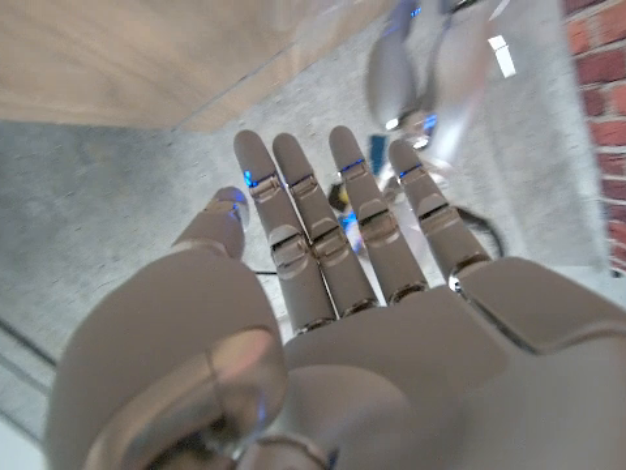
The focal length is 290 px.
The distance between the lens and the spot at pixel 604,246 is 0.772 metres.
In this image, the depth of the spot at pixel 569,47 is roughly 0.584 metres.
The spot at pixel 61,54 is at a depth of 0.180 metres.
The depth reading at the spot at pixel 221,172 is 0.713 metres.
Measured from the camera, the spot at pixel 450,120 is 0.208 metres away.
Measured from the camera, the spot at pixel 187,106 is 0.412 metres away.
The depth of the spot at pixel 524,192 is 0.736 metres.
